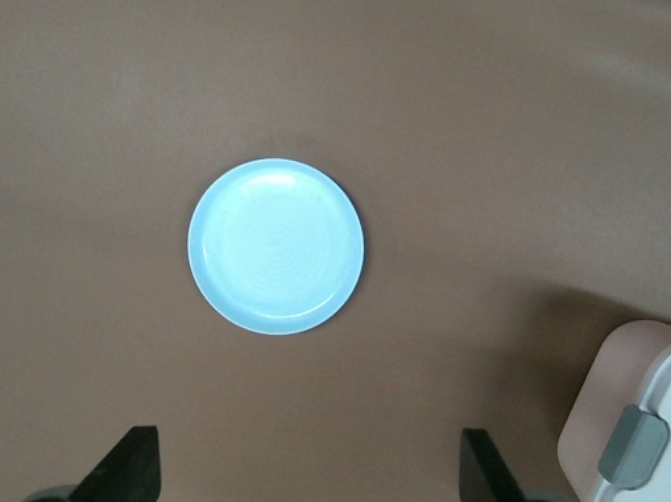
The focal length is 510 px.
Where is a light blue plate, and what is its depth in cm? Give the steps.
Pixel: (274, 232)
Edge pixels: (189, 247), (363, 247)
Apparent size = 363 - 189 = 174 px
Physical size ≈ 18.4 cm
Depth = focal length * physical size / apparent size = 510 * 18.4 / 174 = 53.9 cm
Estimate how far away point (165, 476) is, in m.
0.592
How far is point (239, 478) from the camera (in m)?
0.589
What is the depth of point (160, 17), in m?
0.526
